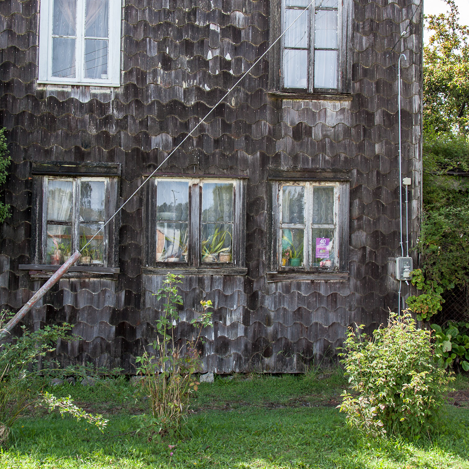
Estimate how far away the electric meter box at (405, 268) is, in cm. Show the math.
Opposite edges: (404, 256), (404, 280)
Physical size: about 35.9 cm
Apparent size = 280 - 256 = 24 px
Focal length: about 540 px
Distance from the camera = focal length * physical size / apparent size = 540 * 35.9 / 24 = 807.8 cm
